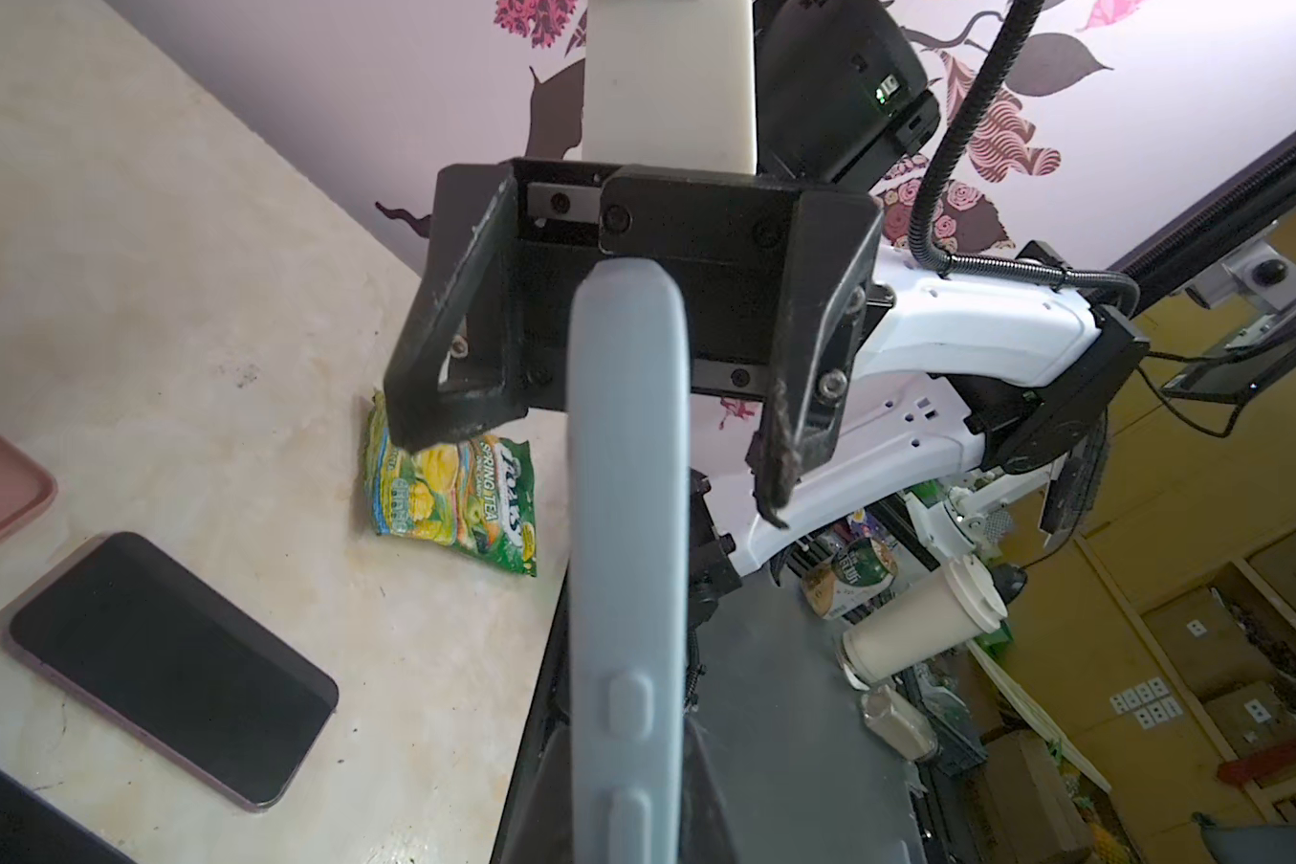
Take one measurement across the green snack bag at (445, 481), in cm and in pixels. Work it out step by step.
Physical size ≈ 14.6 cm
Edges: (364, 458), (532, 506)
Size in the image = √((532 - 364)² + (506 - 458)²) = 175 px
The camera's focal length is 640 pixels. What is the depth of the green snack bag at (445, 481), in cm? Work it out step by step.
Distance = focal length × physical size / size in the image = 640 × 14.6 / 175 = 53.4 cm
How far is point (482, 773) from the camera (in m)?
0.407
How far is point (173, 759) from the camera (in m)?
0.303
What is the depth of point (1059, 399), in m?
0.403
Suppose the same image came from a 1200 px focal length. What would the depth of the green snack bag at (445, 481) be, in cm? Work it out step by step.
Distance = focal length × physical size / size in the image = 1200 × 14.6 / 175 = 100.1 cm
